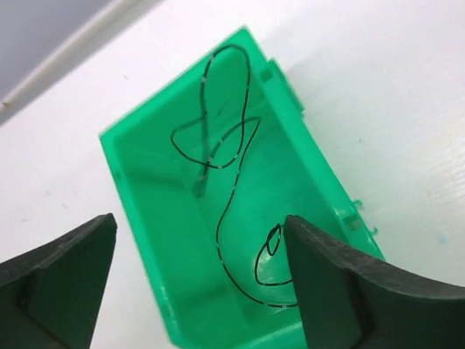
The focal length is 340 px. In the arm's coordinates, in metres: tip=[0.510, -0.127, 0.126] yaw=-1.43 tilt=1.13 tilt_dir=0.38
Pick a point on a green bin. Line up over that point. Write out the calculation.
Green bin: at (149, 222)
Spot straight below the gripper: (273, 231)
Offset right in the picture ≈ -0.061 m
Offset up in the picture ≈ 0.005 m
Picture right, in the arm's axes = (cos(yaw), sin(yaw)) = (cos(-1.43), sin(-1.43)) = (0.140, -0.990)
Picture up, in the arm's axes = (-sin(yaw), cos(yaw)) = (0.990, 0.140)
Move = offset right × picture right + offset up × picture up = -0.061 × (0.140, -0.990) + 0.005 × (0.990, 0.140) = (-0.004, 0.061) m
New position = tip + move = (0.510, -0.127) + (-0.004, 0.061) = (0.506, -0.066) m
Length of the move = √((-0.004)² + 0.061²) = 0.061 m
Lined up before the move (within 0.02 m)? 0.061 ≥ 0.02, so no
